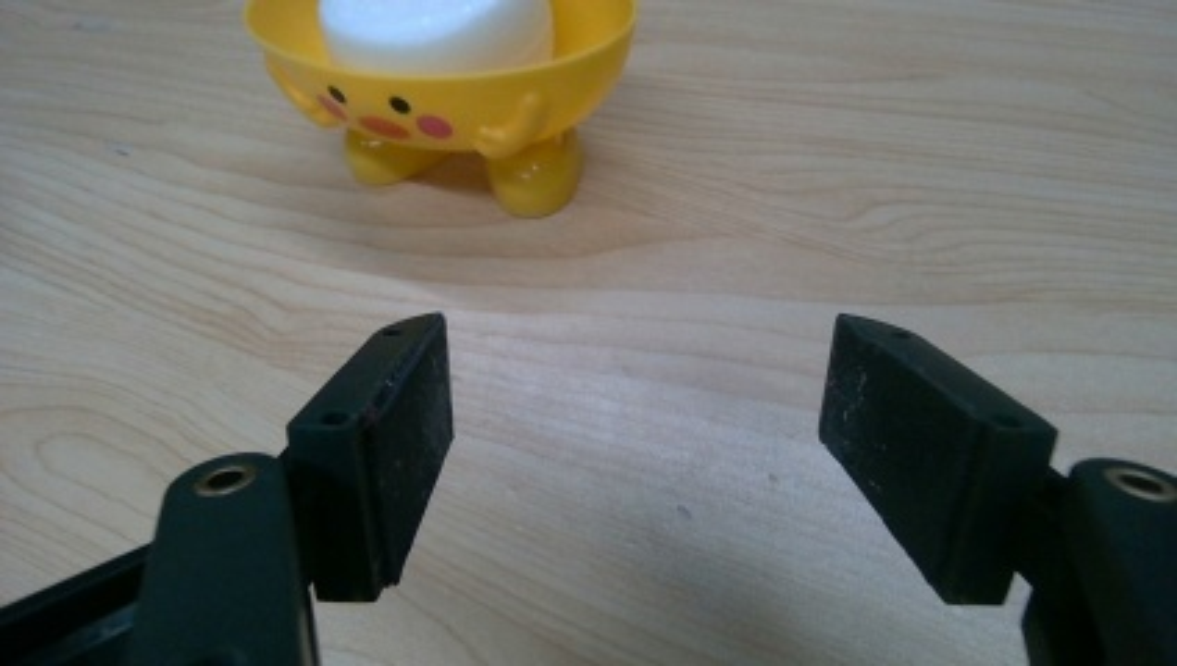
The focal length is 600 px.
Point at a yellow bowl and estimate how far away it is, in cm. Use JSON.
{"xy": [503, 115], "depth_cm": 16.1}
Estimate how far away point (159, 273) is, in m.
0.206
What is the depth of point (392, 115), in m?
0.164
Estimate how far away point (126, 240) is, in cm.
21.9
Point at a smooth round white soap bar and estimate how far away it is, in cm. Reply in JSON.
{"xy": [390, 34], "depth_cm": 15.6}
